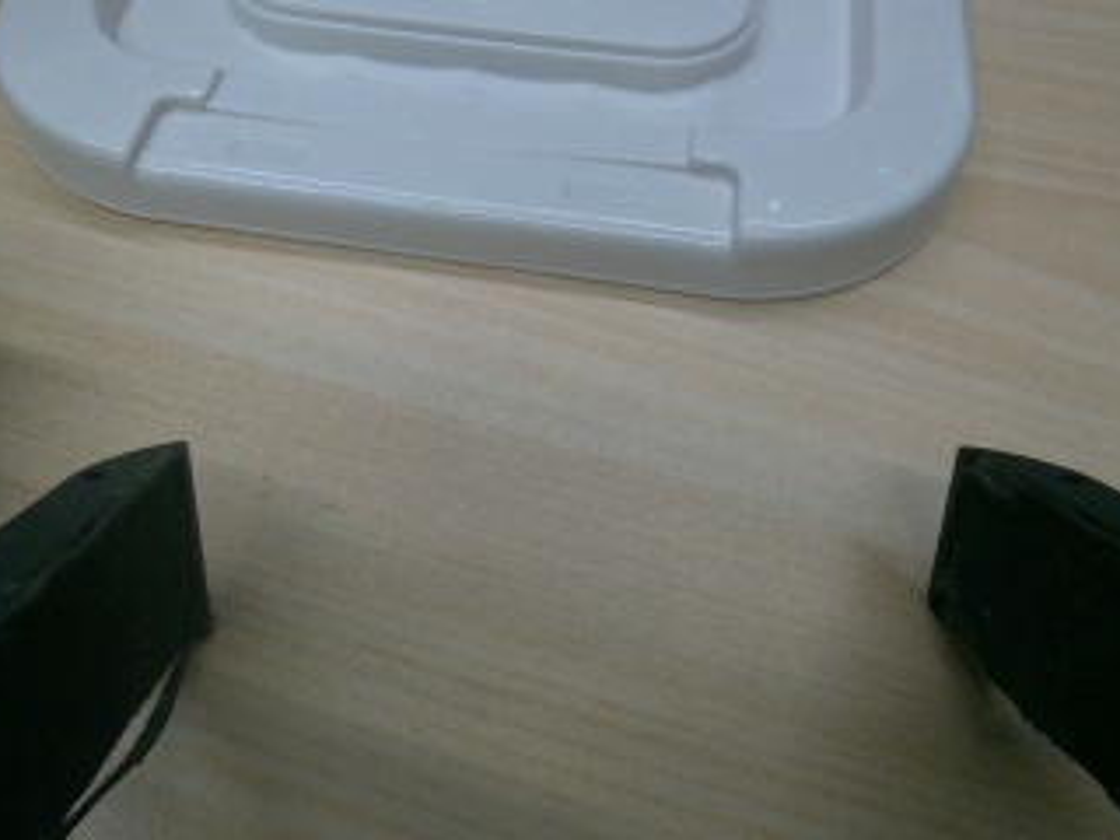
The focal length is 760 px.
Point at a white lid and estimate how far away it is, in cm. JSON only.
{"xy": [495, 120], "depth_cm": 12.9}
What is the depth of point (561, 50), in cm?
12.9
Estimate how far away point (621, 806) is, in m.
0.086
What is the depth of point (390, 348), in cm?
11.4
